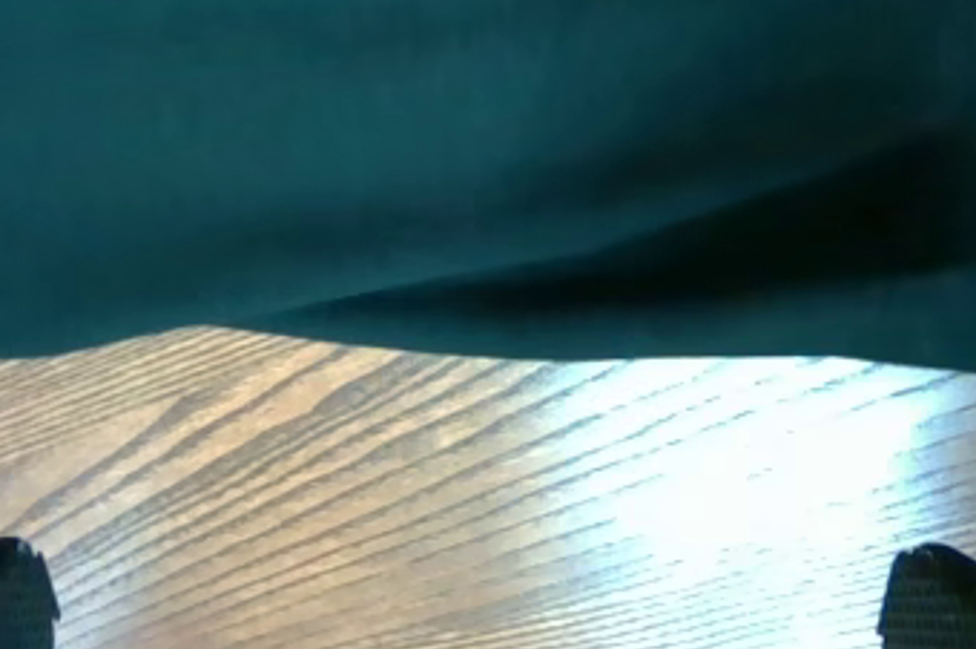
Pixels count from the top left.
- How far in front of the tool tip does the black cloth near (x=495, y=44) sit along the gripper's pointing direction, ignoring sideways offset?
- That'd be 16.7 centimetres.
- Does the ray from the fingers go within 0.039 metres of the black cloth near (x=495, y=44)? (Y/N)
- Y.
